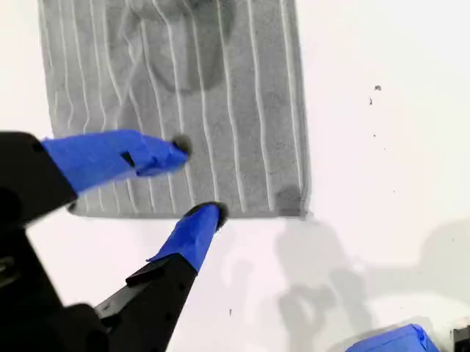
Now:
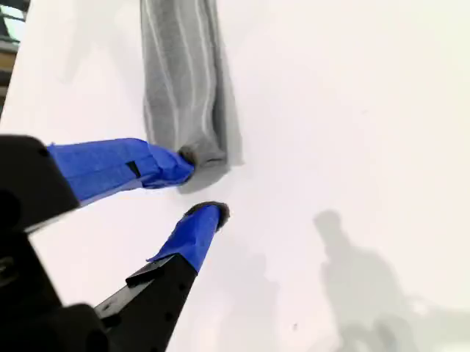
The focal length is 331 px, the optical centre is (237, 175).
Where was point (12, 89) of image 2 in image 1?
out of view
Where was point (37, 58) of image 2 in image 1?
out of view
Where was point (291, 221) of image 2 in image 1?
[227, 226]
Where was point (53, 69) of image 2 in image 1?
out of view
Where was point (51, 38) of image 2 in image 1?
out of view
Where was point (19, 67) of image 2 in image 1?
out of view
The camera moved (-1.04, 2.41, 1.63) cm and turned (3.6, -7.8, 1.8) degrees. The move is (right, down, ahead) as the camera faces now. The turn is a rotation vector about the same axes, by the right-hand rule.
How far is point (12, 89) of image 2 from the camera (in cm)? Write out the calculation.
Same point in image 1: out of view, so can't triangulate
Depth ≈ 62.1 cm
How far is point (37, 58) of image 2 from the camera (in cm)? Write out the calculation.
Same point in image 1: out of view, so can't triangulate
Depth ≈ 54.5 cm
